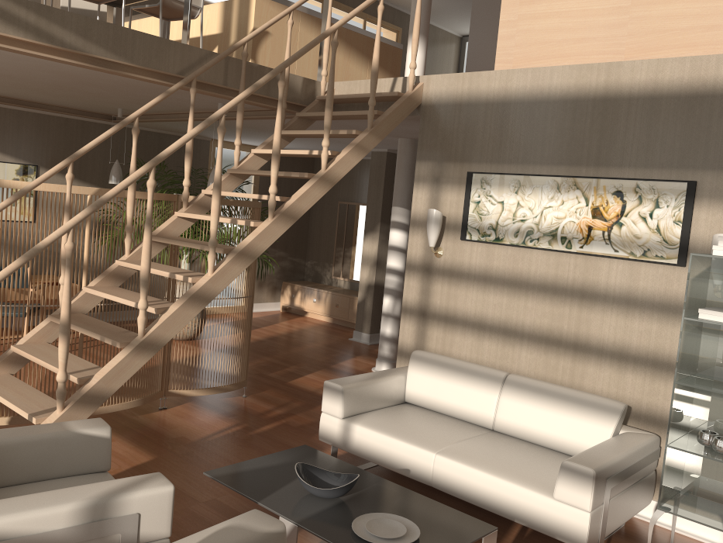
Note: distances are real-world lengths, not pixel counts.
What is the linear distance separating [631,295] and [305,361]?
12.9ft

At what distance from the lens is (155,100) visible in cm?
456

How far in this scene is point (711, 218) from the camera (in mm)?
3848

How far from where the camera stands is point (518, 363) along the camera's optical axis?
4652 mm

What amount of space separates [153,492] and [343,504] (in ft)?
3.26

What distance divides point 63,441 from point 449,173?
3.15 metres

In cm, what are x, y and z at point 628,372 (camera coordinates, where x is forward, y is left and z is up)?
(417, -161, -61)

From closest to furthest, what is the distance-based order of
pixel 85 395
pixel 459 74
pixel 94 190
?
pixel 85 395
pixel 94 190
pixel 459 74

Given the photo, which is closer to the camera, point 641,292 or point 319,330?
point 641,292

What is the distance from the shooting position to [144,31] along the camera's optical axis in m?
7.72

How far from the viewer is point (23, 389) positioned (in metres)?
3.80

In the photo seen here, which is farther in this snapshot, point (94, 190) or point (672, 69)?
point (94, 190)

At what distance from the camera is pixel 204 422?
5063 millimetres

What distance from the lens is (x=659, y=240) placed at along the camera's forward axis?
13.2ft

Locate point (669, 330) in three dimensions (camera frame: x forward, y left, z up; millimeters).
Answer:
(4002, -1791, -344)

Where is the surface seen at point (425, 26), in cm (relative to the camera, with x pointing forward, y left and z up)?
(678, -63, 242)

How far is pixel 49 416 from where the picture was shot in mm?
3411

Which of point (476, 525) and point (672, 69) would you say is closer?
point (476, 525)

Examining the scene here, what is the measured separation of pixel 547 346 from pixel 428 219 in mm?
1216

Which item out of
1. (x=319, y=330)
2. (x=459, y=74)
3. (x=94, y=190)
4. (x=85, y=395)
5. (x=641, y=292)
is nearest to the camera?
(x=85, y=395)

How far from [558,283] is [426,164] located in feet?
4.47

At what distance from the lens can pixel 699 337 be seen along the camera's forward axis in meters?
3.60

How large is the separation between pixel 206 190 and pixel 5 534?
3005mm
